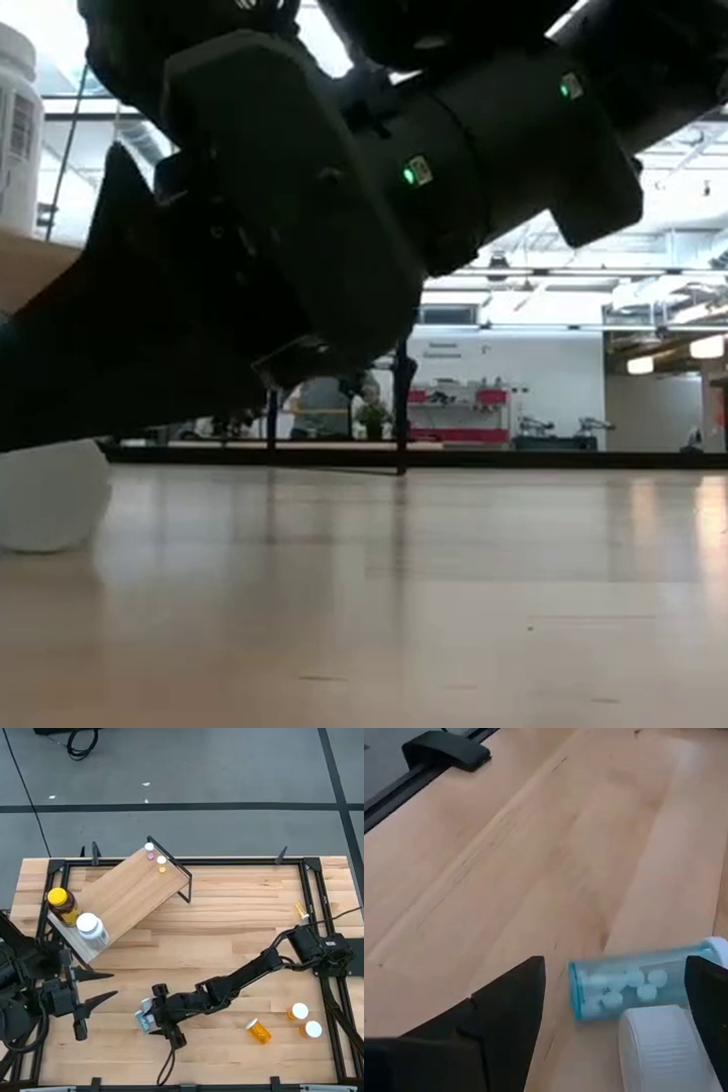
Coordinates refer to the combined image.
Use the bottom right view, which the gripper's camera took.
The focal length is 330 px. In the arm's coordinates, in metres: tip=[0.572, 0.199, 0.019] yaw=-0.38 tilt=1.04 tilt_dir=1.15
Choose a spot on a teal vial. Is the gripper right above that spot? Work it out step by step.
Teal vial: at (640, 984)
Spot straight below the gripper: (614, 982)
Gap right in the image ≈ 0.010 m
Gap up in the image ≈ 0.000 m
Image right, in the arm's axes = (cos(yaw), sin(yaw)) = (cos(-0.38), sin(-0.38)) = (0.929, -0.371)
Image up, in the arm's axes = (-sin(yaw), cos(yaw)) = (0.371, 0.929)
Move = gap right × image right + gap up × image up = 0.010 × (0.929, -0.371) + 0.000 × (0.371, 0.929) = (0.009, -0.004) m
Target = tip + move = (0.572, 0.199) + (0.009, -0.004) = (0.581, 0.195) m
Distance to move = √(0.009² + (-0.004)²) = 0.010 m
Lined up (within 0.02 m)? 0.010 < 0.02, so yes
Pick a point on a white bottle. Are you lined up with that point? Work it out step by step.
White bottle: at (664, 1050)
Spot straight below the gripper: (614, 982)
Gap right in the image ≈ 0.013 m
Gap up in the image ≈ -0.026 m
Image right, in the arm's axes = (cos(yaw), sin(yaw)) = (cos(-0.38), sin(-0.38)) = (0.929, -0.371)
Image up, in the arm's axes = (-sin(yaw), cos(yaw)) = (0.371, 0.929)
Move = gap right × image right + gap up × image up = 0.013 × (0.929, -0.371) + (-0.026) × (0.371, 0.929) = (0.002, -0.029) m
Target = tip + move = (0.572, 0.199) + (0.002, -0.029) = (0.574, 0.170) m
Distance to move = √(0.002² + (-0.029)²) = 0.029 m
Lined up (within 0.02 m)? 0.029 ≥ 0.02, so no
